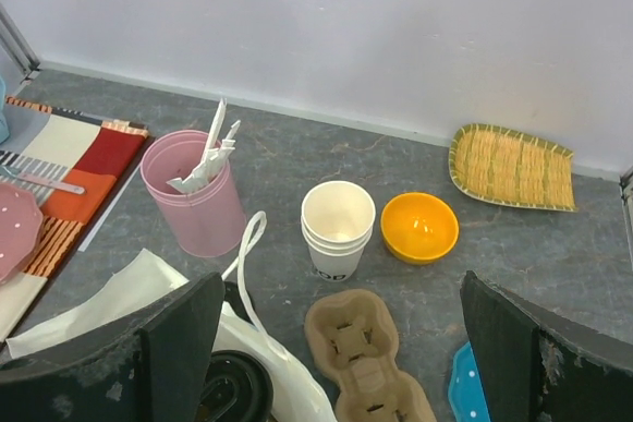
What's the straight-line gap from fingertip to the takeout coffee at (231, 394)? A rough figure will do.
=> It's 0.28 m.
